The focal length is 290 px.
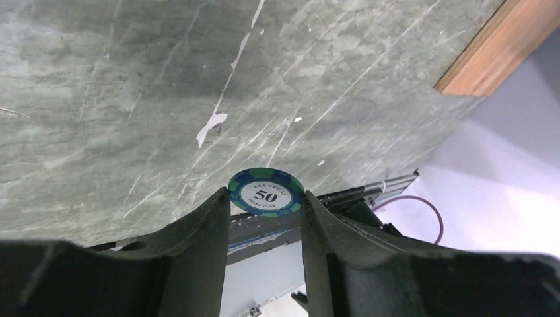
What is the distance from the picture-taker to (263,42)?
0.171 metres

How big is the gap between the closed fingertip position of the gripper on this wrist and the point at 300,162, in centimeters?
16.4

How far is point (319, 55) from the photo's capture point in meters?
0.206

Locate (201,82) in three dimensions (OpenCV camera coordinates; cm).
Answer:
(-4.6, -4.6, 16.7)

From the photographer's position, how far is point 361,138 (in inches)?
14.07

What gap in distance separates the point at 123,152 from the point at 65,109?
0.141 feet

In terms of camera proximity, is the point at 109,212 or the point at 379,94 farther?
the point at 379,94

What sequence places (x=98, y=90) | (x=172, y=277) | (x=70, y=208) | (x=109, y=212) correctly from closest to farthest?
(x=172, y=277), (x=98, y=90), (x=70, y=208), (x=109, y=212)

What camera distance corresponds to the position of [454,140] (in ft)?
2.159

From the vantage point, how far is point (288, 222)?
0.422 m

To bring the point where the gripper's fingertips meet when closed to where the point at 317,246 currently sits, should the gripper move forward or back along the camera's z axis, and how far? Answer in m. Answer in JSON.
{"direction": "back", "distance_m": 0.061}

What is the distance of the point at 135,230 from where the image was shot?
23.6cm

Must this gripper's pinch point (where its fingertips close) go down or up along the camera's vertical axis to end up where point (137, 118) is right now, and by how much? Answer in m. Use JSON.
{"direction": "up", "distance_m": 0.041}

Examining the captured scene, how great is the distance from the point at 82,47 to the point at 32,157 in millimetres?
67

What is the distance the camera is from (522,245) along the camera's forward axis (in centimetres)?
58.0

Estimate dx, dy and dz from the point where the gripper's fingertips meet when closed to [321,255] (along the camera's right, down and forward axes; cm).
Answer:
(1.8, 0.9, -7.1)

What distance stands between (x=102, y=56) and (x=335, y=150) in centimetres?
26.1

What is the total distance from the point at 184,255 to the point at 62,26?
0.350 ft

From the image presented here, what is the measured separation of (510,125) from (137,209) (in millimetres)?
697

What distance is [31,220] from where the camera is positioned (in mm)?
171

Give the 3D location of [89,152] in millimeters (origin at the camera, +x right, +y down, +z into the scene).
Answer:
(-107, -4, 159)

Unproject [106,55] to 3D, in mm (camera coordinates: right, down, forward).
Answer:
(-78, -48, 128)

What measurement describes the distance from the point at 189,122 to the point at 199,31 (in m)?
0.060

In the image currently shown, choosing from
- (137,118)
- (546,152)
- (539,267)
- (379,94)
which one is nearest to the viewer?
(539,267)

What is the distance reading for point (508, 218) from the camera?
1.949 feet

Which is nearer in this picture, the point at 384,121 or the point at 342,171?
the point at 384,121

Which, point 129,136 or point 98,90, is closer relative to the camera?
point 98,90
